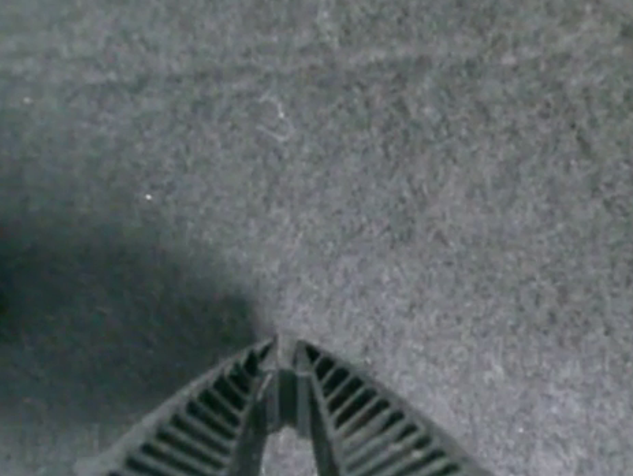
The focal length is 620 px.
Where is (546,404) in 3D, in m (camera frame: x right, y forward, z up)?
(0.049, 0.129, -0.035)

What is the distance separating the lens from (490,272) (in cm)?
12.8

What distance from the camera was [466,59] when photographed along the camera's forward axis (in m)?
0.127

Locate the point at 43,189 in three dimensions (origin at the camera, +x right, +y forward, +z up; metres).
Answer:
(-0.053, 0.124, 0.009)

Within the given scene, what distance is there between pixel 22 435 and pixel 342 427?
0.226 ft

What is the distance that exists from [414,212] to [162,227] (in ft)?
0.168

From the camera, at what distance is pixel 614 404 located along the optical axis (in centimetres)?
13.0

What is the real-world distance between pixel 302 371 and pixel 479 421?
0.140 ft

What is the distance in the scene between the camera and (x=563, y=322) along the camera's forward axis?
129 millimetres

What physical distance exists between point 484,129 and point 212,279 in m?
0.064

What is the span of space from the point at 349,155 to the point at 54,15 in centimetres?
6.3

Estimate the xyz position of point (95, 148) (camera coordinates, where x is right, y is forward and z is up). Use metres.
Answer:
(-0.043, 0.125, 0.017)

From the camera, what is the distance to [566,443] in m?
0.130

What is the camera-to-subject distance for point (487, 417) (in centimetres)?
12.9

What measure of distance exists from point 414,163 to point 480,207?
1.7 cm

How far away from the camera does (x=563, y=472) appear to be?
13.0cm

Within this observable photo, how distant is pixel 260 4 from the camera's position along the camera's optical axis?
0.412 feet

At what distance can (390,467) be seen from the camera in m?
0.088
